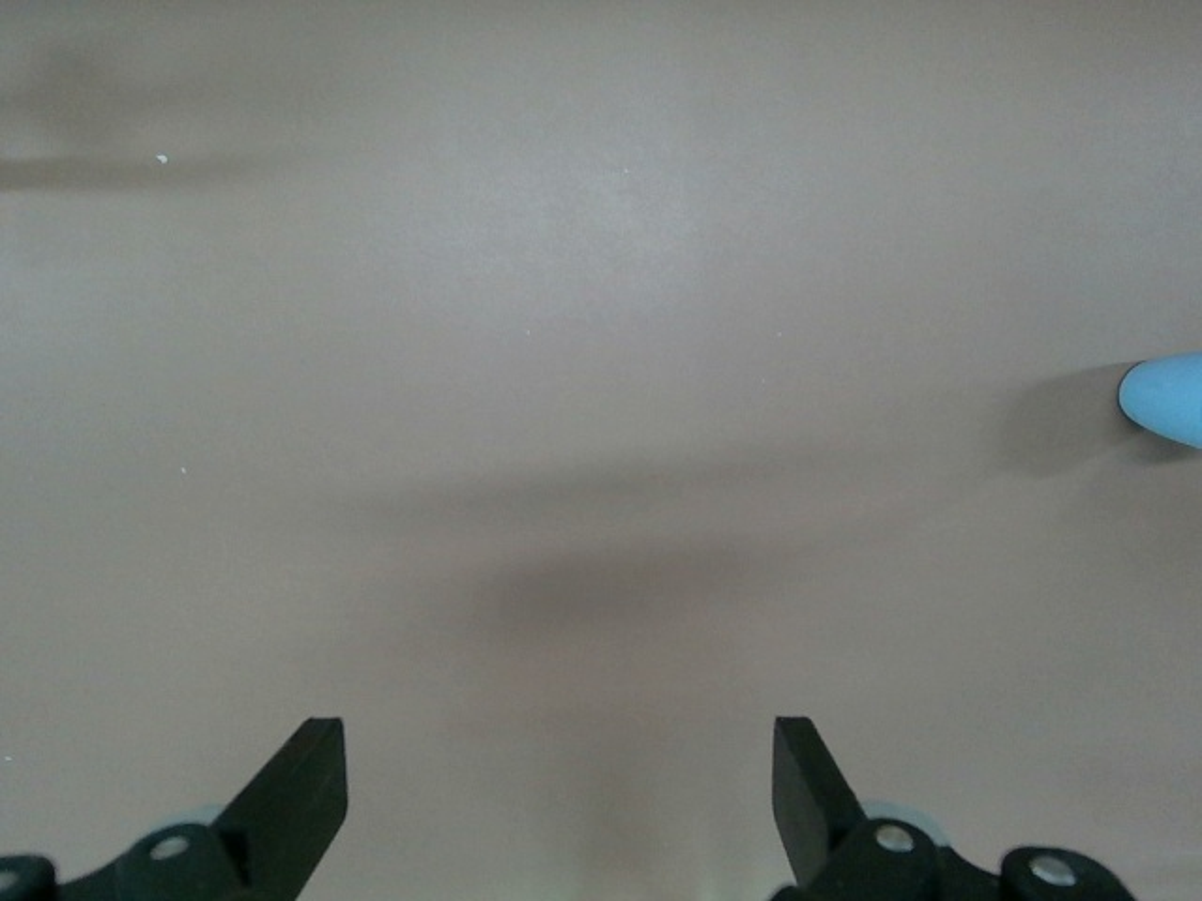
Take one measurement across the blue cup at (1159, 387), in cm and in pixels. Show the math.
Real size: about 6.1 cm
Endpoints: (1159, 359), (1159, 436)
Size in pixels = 436 - 359 = 77 px
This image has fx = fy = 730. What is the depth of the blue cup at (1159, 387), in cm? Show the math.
Distance from the camera = focal length * real size / size in pixels = 730 * 6.1 / 77 = 57.8 cm
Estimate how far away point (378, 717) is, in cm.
65.7
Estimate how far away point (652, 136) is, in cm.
55.3
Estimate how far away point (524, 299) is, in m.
0.579
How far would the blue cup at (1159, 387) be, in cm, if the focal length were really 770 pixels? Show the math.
Distance from the camera = focal length * real size / size in pixels = 770 * 6.1 / 77 = 61.0 cm
